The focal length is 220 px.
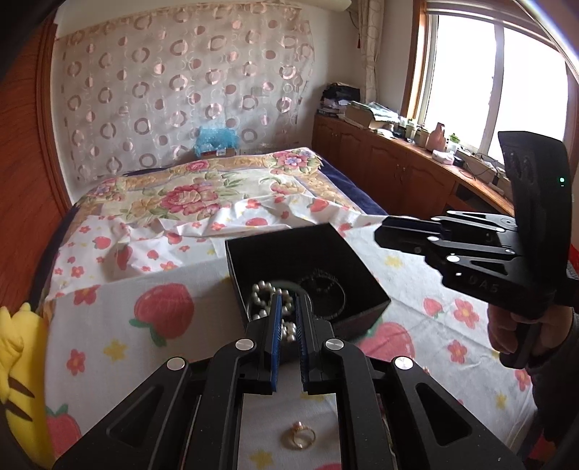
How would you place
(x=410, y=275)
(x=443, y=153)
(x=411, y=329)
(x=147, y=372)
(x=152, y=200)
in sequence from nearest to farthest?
(x=147, y=372) < (x=411, y=329) < (x=410, y=275) < (x=152, y=200) < (x=443, y=153)

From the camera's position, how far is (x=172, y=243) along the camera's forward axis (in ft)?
2.166

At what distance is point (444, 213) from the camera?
1.099 m

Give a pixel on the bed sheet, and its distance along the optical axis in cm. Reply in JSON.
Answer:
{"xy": [119, 347], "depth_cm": 16.9}

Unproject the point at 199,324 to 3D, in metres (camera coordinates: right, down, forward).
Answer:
(-0.094, 0.083, 0.211)

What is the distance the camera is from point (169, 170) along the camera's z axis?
1.096 m

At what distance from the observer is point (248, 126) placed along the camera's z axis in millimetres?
1778

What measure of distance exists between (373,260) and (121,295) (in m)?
0.353

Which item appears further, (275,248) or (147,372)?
(275,248)

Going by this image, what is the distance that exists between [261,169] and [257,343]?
1207 mm

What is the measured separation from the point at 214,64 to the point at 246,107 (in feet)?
1.681

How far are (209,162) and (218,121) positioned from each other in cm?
77.2

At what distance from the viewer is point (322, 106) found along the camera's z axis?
6.195ft

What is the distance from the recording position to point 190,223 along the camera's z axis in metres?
0.761

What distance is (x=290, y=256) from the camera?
26.6 cm

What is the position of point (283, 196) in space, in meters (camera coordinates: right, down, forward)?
(-0.023, -0.203, 0.909)

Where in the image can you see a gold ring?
[300,436]

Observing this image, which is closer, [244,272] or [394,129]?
[244,272]

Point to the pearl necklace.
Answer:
[269, 295]

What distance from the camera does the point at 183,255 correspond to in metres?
0.623
